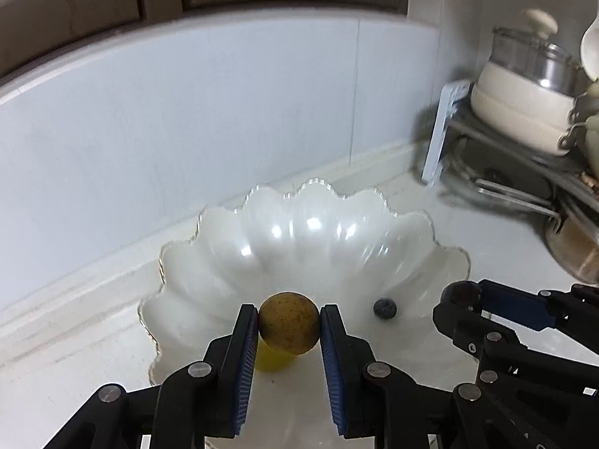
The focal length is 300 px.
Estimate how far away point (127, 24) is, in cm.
20.8
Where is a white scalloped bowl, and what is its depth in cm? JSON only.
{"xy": [326, 246], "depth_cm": 33.5}
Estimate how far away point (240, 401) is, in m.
0.075
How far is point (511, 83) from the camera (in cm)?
26.8
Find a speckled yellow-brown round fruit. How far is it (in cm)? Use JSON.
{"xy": [287, 315], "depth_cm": 11.6}
